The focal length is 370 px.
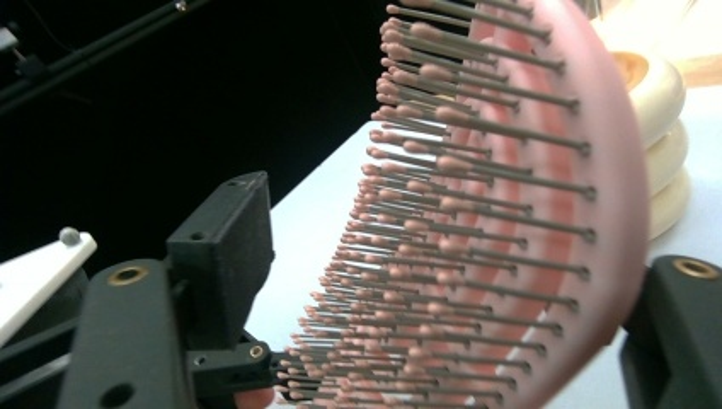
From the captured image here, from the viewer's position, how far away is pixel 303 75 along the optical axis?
1253mm

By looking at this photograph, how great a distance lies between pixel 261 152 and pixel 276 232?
31.59 inches

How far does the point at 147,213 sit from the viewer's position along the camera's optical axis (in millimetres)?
1098

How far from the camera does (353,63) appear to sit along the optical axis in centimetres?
136.3

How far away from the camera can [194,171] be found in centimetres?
113.7

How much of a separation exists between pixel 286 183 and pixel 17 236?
0.729 m

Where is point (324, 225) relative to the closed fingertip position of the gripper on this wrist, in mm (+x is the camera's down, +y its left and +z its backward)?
(19, 51, -323)

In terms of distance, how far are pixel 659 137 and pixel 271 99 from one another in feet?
3.785

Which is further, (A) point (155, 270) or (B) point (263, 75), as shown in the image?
(B) point (263, 75)

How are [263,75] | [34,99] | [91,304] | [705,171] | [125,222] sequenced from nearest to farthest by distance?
[91,304]
[705,171]
[34,99]
[125,222]
[263,75]

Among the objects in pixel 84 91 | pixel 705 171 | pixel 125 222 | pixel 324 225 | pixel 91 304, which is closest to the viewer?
pixel 91 304

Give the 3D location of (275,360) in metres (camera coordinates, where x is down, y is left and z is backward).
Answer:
(0.062, 0.034, -0.147)

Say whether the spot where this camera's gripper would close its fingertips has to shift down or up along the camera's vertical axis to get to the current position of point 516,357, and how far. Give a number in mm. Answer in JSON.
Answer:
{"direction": "down", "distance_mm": 22}

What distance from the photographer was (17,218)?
0.931 metres

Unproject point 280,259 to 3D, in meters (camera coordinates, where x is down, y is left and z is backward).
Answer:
(0.064, 0.093, -0.429)

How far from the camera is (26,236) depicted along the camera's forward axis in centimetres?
94.8

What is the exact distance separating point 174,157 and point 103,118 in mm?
200

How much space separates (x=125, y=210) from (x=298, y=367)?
1.153 m

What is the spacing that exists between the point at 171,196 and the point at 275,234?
0.795 meters

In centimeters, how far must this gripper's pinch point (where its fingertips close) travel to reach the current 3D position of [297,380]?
6.1

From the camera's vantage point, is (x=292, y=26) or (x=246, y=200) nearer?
(x=246, y=200)

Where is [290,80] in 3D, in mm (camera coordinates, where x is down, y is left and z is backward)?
(-410, 233, -1229)

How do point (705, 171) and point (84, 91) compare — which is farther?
point (84, 91)

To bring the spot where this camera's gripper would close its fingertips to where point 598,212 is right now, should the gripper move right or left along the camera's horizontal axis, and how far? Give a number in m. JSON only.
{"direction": "right", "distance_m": 0.029}

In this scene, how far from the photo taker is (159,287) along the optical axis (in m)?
0.069

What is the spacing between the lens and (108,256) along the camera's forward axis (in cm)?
106.5

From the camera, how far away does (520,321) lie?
0.065 metres
